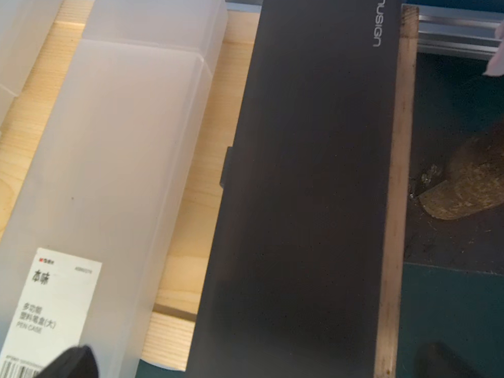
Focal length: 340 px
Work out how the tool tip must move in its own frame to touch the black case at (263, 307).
0.6 centimetres to the right, 2.3 centimetres down and 4.6 centimetres forward
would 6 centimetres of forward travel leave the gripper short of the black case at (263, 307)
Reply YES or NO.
NO
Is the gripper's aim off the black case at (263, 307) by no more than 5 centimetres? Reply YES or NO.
YES
